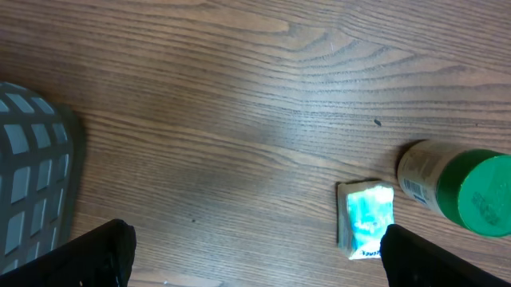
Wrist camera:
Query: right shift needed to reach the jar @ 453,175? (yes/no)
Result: Yes
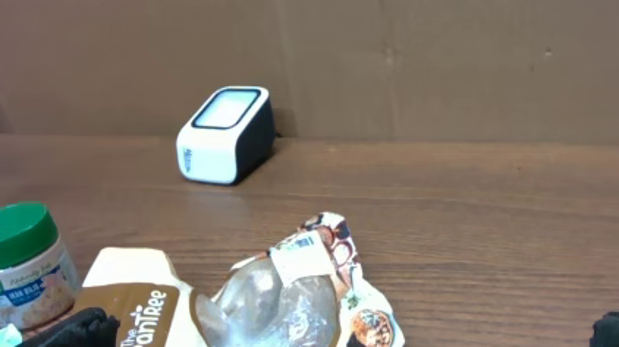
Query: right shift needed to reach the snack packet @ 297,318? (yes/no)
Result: No
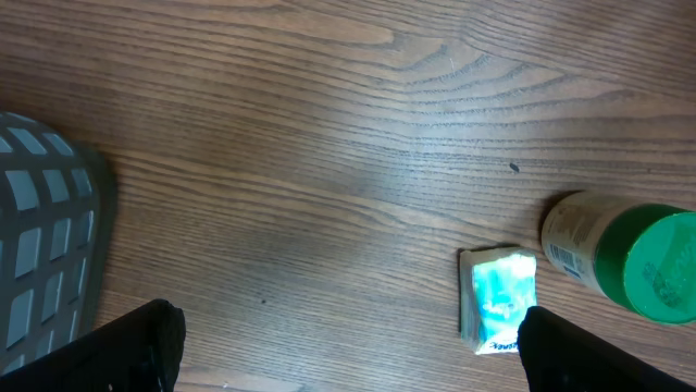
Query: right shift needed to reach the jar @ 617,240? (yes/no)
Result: Yes
